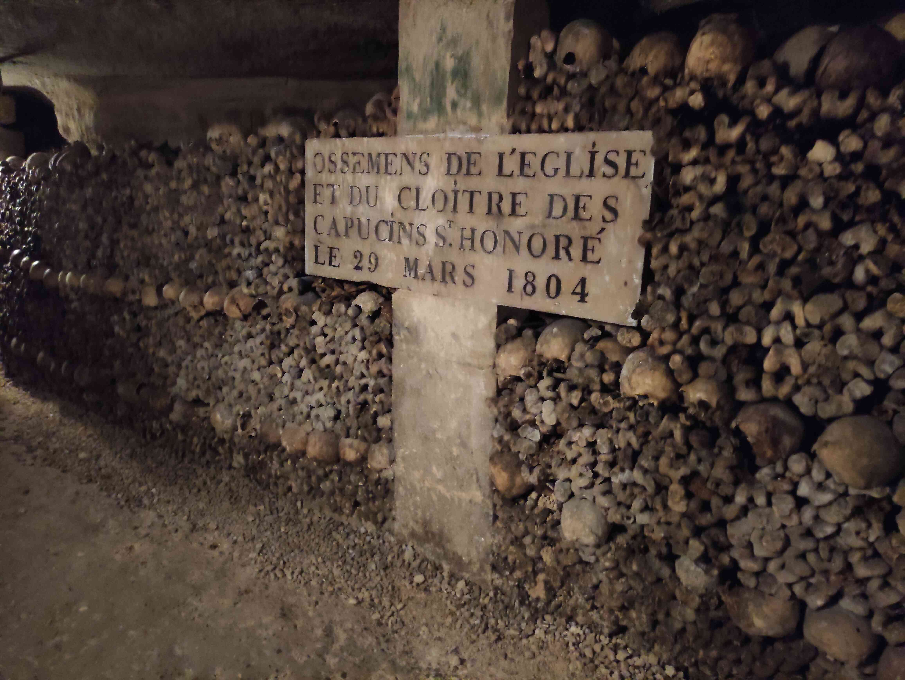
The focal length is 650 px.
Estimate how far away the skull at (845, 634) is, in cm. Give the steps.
Edges: (805, 615), (875, 648)
True size ≈ 16.1 cm
Apparent size = sqrt((875 - 805)^2 + (648 - 615)^2) = 77 px
Depth = focal length * true size / apparent size = 650 * 16.1 / 77 = 135.9 cm
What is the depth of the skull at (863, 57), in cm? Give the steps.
Edges: (820, 57), (900, 57)
True size ≈ 15.0 cm
Apparent size = 900 - 820 = 80 px
Depth = focal length * true size / apparent size = 650 * 15.0 / 80 = 121.9 cm
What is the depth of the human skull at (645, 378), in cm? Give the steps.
Edges: (619, 381), (675, 381)
True size ≈ 13.5 cm
Apparent size = 675 - 619 = 56 px
Depth = focal length * true size / apparent size = 650 * 13.5 / 56 = 156.7 cm
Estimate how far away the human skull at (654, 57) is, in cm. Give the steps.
Edges: (625, 60), (683, 59)
True size ≈ 14.2 cm
Apparent size = sqrt((683 - 625)^2 + (60 - 59)^2) = 58 px
Depth = focal length * true size / apparent size = 650 * 14.2 / 58 = 159.1 cm
